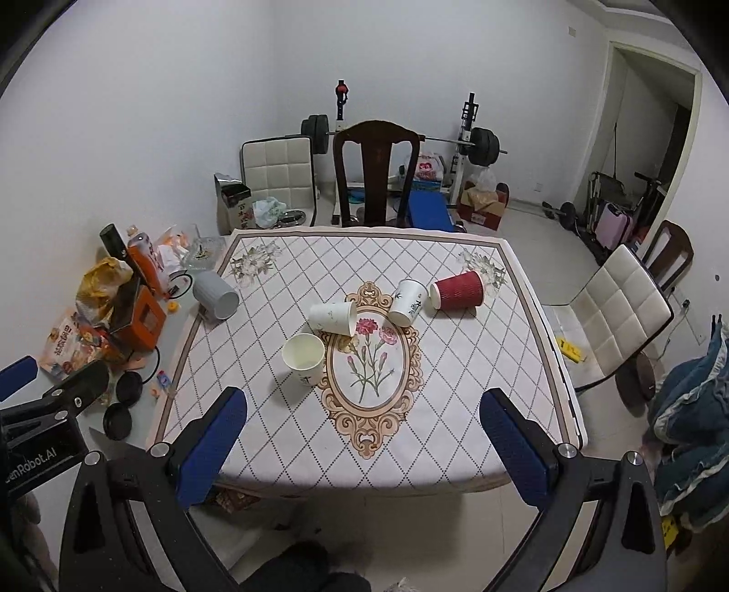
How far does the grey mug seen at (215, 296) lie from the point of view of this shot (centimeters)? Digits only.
56.1
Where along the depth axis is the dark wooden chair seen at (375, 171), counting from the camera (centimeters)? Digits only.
127.5
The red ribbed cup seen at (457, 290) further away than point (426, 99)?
nope
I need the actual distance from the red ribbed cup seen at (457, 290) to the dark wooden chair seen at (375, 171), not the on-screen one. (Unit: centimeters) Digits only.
94.3
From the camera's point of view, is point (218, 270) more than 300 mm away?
yep
